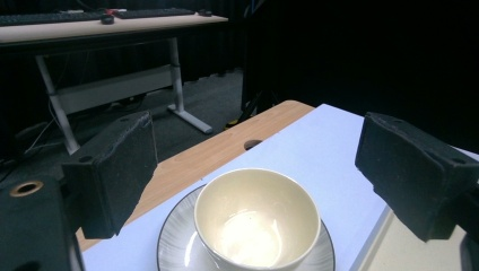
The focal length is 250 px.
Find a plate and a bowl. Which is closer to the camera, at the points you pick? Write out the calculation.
Plate: at (183, 256), depth ≈ 25.9 cm
Bowl: at (258, 219), depth ≈ 30.3 cm
Compare the depths: 25.9 < 30.3
Closer to the camera: plate
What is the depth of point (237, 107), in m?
2.06
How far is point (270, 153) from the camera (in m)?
0.44
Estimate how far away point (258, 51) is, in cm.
141.1
